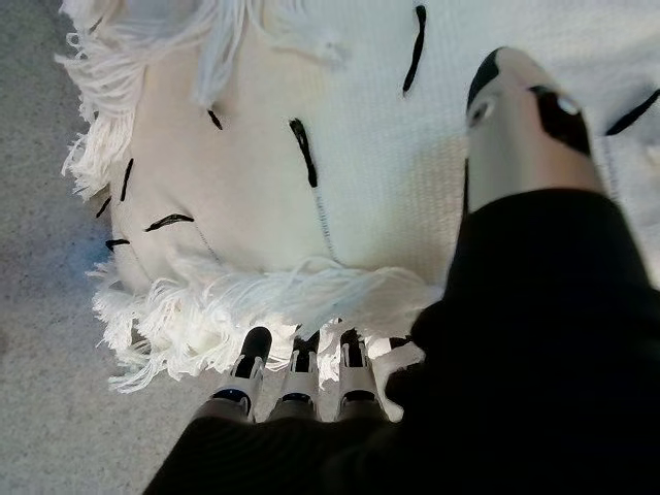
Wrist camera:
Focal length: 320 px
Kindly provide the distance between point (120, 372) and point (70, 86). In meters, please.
Around 0.27 m.
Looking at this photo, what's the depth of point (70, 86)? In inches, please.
Its depth is about 11 in.
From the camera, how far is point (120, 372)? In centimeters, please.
It's roughly 28 cm from the lens.
